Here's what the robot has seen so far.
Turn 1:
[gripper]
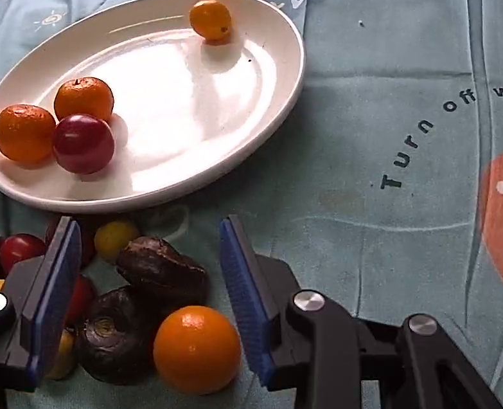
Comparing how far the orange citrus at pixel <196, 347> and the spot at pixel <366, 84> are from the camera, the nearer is the orange citrus at pixel <196, 347>.
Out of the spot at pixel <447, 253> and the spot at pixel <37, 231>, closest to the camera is the spot at pixel <447, 253>.
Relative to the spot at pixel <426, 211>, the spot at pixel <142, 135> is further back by 6.4 cm.
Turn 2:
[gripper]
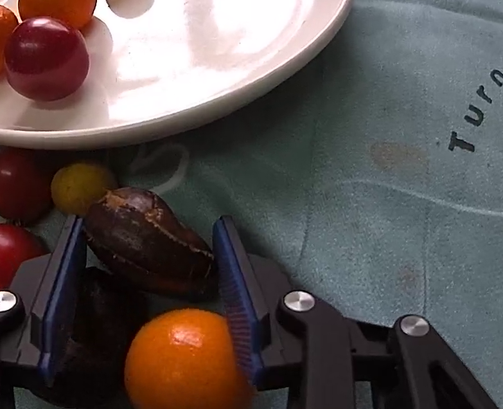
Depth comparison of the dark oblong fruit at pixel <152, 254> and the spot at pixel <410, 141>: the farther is the spot at pixel <410, 141>.
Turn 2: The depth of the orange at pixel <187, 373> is 9.4 cm.
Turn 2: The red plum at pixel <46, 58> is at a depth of 14.1 cm.
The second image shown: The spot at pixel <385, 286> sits 12.7 cm from the camera.
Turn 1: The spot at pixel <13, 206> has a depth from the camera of 24.0 cm.
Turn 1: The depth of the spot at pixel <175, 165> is 24.0 cm.
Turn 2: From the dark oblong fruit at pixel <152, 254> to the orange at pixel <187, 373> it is 3.6 cm.
